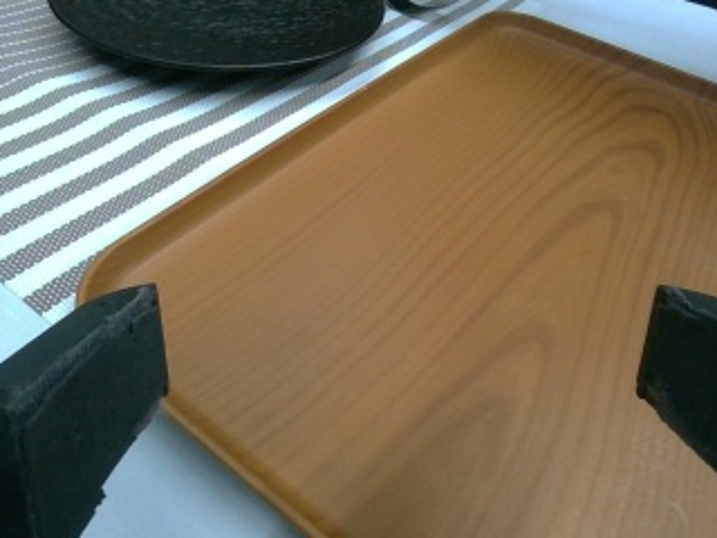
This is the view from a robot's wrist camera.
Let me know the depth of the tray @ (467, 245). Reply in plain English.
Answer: The distance from the camera to the tray @ (467, 245) comes out to 216 mm.
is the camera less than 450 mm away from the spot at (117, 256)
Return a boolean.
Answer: true
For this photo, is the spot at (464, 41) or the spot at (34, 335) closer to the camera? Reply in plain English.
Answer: Of the spot at (464, 41) and the spot at (34, 335), nearest the camera position is the spot at (34, 335).
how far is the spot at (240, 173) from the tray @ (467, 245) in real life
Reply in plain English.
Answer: The direct distance between the tray @ (467, 245) and the spot at (240, 173) works out to 106 mm.
